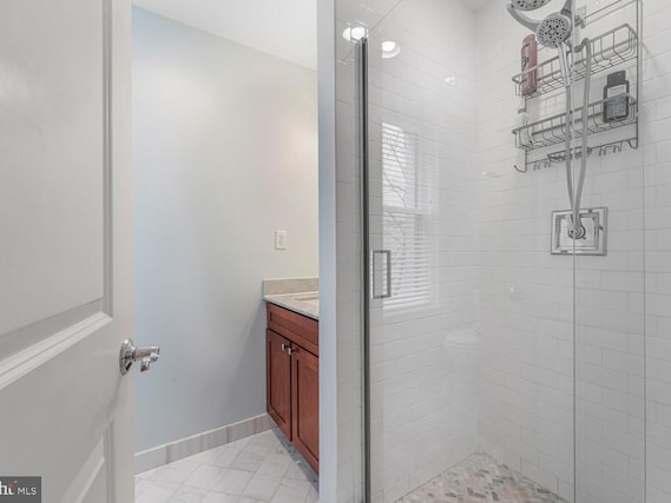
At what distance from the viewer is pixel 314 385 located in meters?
1.54

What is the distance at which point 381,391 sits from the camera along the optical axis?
1.37 metres

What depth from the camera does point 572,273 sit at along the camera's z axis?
4.02ft

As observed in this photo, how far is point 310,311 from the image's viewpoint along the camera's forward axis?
5.22ft

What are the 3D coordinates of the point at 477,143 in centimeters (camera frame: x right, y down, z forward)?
(67, -51, 146)

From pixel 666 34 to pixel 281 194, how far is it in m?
1.93

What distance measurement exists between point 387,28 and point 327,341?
1.41 m

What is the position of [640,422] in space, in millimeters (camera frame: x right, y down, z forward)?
(1082, 606, 1095)

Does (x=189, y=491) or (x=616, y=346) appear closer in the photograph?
(x=616, y=346)

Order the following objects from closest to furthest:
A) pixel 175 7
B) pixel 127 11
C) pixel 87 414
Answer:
pixel 87 414
pixel 127 11
pixel 175 7

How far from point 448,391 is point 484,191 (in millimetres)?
960

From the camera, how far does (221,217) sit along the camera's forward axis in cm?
198

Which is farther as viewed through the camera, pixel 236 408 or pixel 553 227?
pixel 236 408

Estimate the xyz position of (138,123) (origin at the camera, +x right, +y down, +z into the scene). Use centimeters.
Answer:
(-109, -71, 173)

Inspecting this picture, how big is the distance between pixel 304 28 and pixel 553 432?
2.47m

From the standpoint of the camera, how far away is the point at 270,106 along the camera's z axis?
84.9 inches

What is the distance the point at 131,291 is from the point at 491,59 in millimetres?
1671

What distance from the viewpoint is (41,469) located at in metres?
0.34

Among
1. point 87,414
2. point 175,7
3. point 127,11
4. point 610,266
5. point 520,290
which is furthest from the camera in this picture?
point 175,7

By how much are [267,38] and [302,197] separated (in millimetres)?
1030

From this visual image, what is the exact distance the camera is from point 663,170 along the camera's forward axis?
105cm

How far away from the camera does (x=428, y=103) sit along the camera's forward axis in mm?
1456
